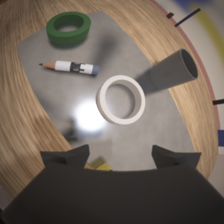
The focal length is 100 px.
the roll of tape near (135,92) L-R distance from jaws: right 32 millimetres
the mug lateral position vs fingertips: right 115 millimetres
gripper lateral delta to the marker: left 88 millimetres
sensor-to-mug distance: 185 millimetres
camera range to the marker: 159 millimetres
tool-frame up/down offset to the roll of tape near (135,92): up 63 millimetres
